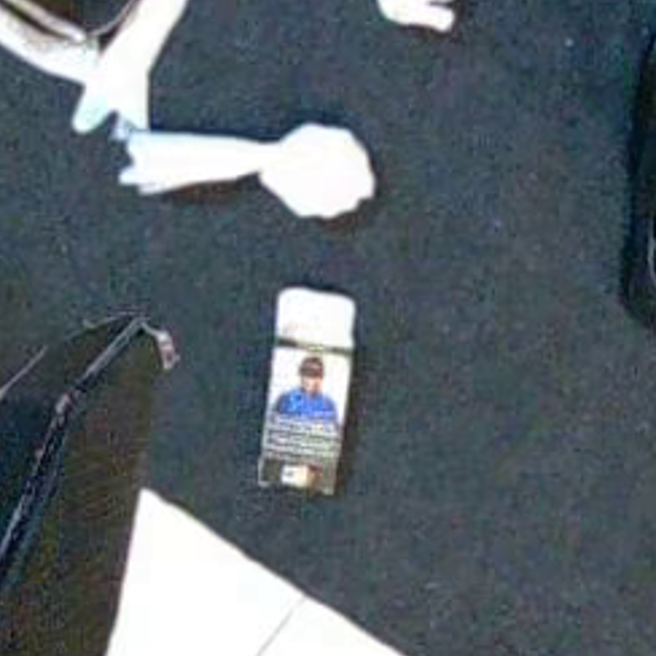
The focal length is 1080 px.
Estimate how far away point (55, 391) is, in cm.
8.9
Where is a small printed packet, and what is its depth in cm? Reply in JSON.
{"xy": [307, 428], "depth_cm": 64.8}
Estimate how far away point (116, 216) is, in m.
0.642
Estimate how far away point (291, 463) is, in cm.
65.4
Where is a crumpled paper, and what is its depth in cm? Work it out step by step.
Pixel: (313, 168)
Endpoints: (122, 172), (372, 172)
Apparent size = 372 - 122 = 250 px
Real size ≈ 14.5 cm
Distance from the camera = focal length * real size / apparent size = 1080 * 14.5 / 250 = 62.6 cm
